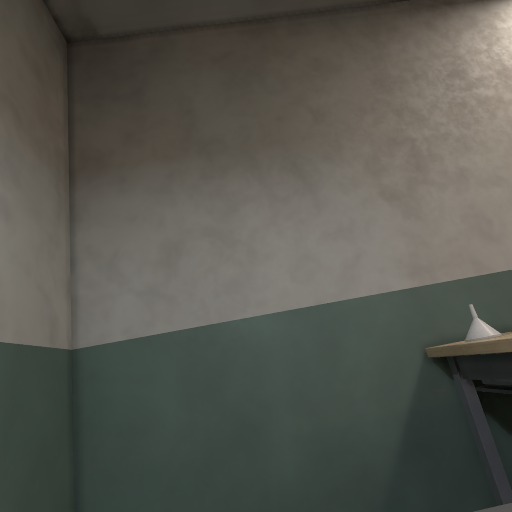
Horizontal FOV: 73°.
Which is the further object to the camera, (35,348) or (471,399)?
(471,399)

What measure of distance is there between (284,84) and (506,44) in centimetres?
127.8

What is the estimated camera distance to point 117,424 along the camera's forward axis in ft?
4.251

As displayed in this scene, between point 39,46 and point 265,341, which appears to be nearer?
point 265,341

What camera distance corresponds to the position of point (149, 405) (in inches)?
51.87

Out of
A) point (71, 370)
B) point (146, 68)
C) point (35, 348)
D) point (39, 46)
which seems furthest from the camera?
point (146, 68)

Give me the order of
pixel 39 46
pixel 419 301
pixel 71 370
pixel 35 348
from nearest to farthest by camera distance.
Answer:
pixel 35 348 < pixel 71 370 < pixel 419 301 < pixel 39 46

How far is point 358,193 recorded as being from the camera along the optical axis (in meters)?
1.614

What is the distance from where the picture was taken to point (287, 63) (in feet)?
6.088

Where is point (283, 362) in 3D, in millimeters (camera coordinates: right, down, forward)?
(110, 425, 1372)

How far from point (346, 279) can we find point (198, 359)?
702mm

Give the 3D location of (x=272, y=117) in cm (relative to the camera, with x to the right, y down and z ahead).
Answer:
(8.4, -70.2, 174.4)

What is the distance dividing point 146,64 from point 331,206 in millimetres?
1254

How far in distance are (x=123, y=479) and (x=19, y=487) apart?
367 millimetres

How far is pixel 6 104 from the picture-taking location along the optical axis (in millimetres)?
1219

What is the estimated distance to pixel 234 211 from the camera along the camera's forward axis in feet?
5.177

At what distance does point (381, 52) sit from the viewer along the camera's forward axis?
188.7 cm

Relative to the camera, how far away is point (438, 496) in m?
1.234

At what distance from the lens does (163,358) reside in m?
1.372

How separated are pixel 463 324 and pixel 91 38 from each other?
234.3 cm

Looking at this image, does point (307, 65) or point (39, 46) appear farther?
point (307, 65)

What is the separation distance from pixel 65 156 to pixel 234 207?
33.02 inches

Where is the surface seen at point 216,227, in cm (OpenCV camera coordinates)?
(-17.8, -12.9, 155.2)
